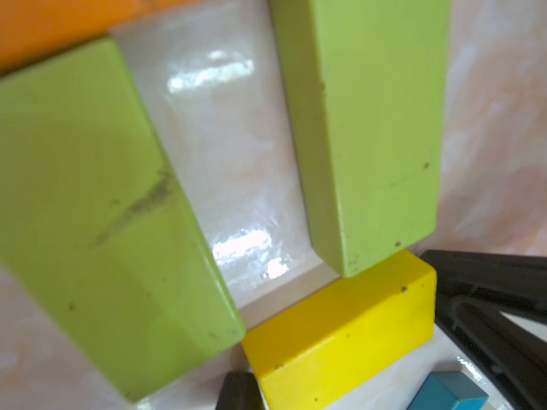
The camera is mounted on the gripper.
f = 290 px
- For this photo, is the yellow block located at [328, 343] or the blue block located at [450, 399] closer to the camera?
- the yellow block
- Tell me how long the yellow block located at [328, 343] is, end to end. (in cm)
- approx. 6cm
- Set the gripper width for the yellow block located at [328, 343]: how wide is it? (in cm)
- approx. 3cm
- What distance separates the yellow-green block located at [148, 319] from the camera? (in cm)
- approx. 6cm
